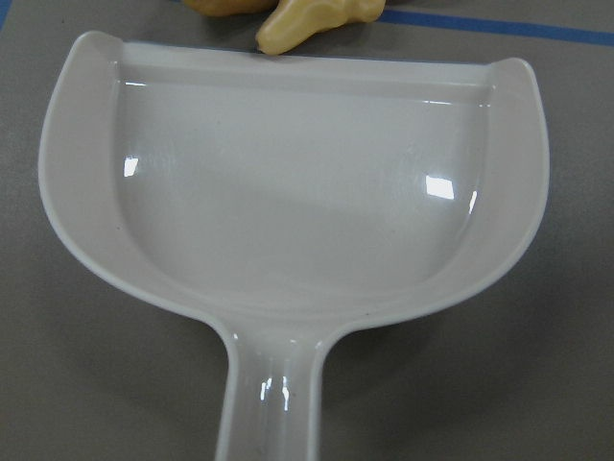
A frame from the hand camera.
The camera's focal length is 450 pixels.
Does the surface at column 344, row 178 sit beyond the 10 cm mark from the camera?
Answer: Yes
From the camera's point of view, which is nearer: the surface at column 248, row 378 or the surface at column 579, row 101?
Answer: The surface at column 248, row 378
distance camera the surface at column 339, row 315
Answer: 20.1 cm
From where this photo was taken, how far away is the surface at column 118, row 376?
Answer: 20.4 cm
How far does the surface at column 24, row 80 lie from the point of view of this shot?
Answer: 25.2 cm
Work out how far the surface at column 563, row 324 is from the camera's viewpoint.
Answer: 21.6 cm
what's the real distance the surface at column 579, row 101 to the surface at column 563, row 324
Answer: 13.0 cm
